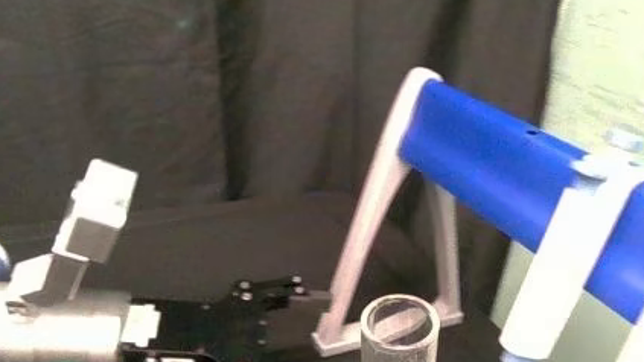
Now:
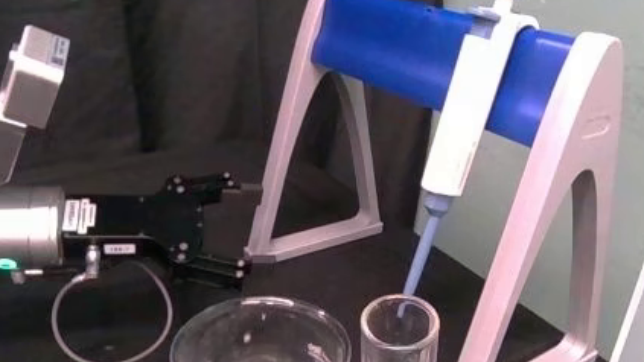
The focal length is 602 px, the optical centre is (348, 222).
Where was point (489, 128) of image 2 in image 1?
[588, 289]
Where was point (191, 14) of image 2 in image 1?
[285, 67]
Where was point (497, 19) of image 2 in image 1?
[603, 178]
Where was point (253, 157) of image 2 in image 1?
[336, 214]
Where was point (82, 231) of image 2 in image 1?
[142, 344]
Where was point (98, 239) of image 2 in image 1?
[156, 353]
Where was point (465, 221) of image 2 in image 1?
hidden
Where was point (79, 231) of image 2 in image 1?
[139, 344]
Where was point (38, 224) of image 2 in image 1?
[99, 335]
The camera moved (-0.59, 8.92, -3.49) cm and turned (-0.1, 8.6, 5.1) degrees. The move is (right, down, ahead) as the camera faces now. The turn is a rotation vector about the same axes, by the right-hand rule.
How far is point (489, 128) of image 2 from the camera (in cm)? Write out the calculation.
Match in image 1: (588, 289)
Lens distortion: small
With the camera's turn undone = (588, 289) rotated by (0.1, -8.6, -5.1) degrees = (493, 268)
Disparity in y = 268 - 128 = 140 px
Pixels from centre = 268 - 222 = 46 px
Depth = (focal length × move down - pixels from centre × move ahead) / disparity = (602 × 8.92 - 46 × (-3.49)) / 140 = (5369.84 - (-160.54)) / 140 = 5530.38 / 140 = 39.5 cm
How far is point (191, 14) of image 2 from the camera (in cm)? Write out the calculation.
Match in image 1: (285, 67)
Lens distortion: small
With the camera's turn undone = (285, 67) rotated by (0.1, -8.6, -5.1) degrees = (177, 72)
Disparity in y = 72 - 14 = 58 px
Pixels from centre = 72 - 222 = -150 px
Depth = (focal length × move down - pixels from centre × move ahead) / disparity = (602 × 8.92 - (-150) × (-3.49)) / 58 = (5369.84 - 523.5) / 58 = 4846.34 / 58 = 83.6 cm
